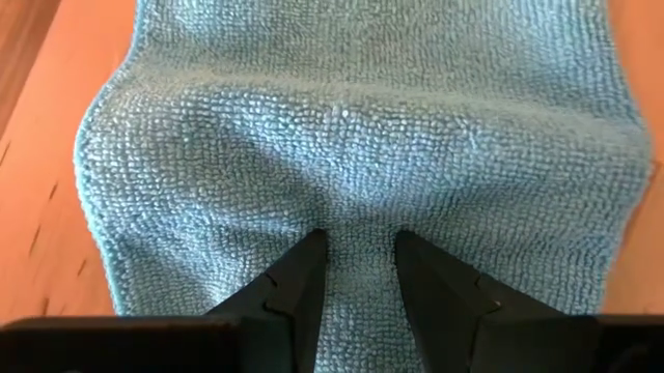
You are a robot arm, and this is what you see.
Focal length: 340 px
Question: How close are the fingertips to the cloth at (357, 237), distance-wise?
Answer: about 8 millimeters

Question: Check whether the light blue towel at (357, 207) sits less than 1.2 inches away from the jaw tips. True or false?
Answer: true

